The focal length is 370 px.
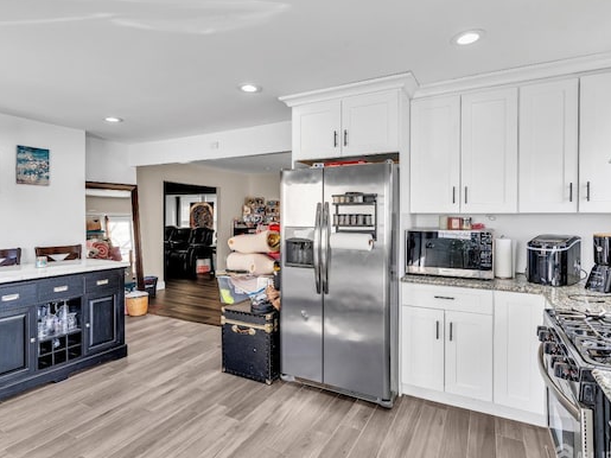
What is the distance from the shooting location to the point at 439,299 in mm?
2717

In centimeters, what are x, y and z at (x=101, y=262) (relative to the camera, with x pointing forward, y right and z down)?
(345, -192, 32)

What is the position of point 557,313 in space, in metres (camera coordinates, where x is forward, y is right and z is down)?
(1.82, 1.23, 0.41)

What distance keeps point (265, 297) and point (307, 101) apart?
1.74 meters

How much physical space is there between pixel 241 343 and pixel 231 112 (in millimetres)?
2294

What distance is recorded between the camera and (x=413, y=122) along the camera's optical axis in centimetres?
302

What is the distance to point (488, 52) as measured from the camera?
240 cm

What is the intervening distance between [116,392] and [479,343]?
277cm

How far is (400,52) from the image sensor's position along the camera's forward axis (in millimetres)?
2406

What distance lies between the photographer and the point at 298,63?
256cm

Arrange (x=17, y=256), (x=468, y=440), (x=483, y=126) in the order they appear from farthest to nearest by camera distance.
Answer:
(x=17, y=256) > (x=483, y=126) > (x=468, y=440)

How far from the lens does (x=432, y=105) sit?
2.96 m

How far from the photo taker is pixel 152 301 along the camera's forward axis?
19.1 ft

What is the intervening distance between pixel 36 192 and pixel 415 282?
13.9 ft

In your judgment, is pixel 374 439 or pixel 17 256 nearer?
pixel 374 439

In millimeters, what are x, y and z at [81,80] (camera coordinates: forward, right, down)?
(2898, -1781, -1182)

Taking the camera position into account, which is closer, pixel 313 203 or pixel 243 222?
pixel 313 203

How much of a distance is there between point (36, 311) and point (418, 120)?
133 inches

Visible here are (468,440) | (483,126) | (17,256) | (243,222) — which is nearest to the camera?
(468,440)

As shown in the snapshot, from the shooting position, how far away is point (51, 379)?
299cm

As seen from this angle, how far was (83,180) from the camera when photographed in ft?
15.2

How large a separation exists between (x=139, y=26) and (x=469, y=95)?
91.8 inches

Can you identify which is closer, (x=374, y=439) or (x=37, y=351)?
(x=374, y=439)
